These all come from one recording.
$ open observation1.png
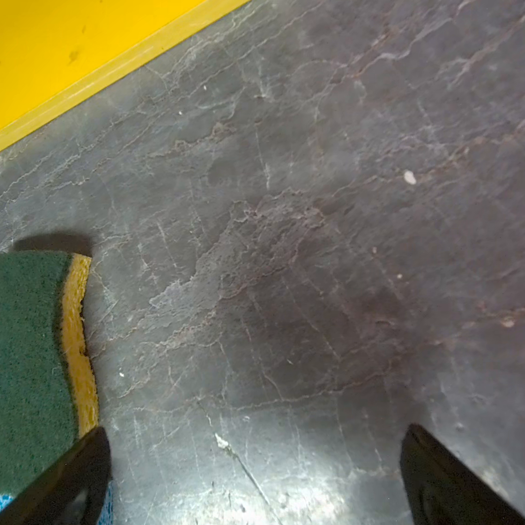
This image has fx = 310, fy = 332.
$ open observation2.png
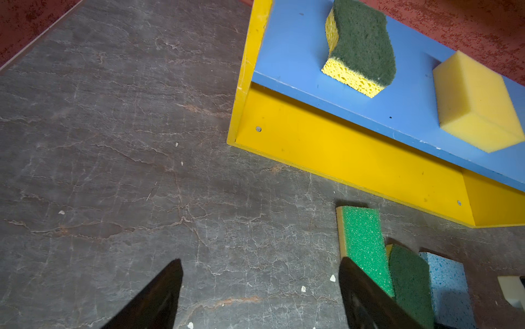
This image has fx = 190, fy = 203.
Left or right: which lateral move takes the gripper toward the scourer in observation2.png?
right
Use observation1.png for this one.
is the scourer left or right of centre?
left
